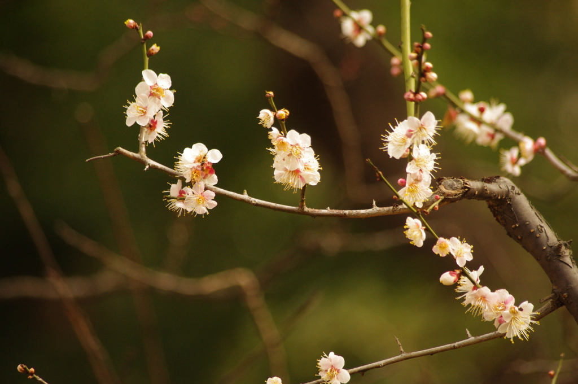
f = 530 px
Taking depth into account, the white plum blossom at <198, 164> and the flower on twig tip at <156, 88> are 0.05 m apart.
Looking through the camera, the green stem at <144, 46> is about 0.28 m away.
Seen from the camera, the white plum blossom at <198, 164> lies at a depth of 0.27 m.
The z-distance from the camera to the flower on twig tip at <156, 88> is 0.29 m.
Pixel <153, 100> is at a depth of 0.29 m.
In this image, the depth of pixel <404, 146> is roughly 0.27 m.
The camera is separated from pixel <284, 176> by 0.28 m.
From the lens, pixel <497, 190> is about 0.27 m away.
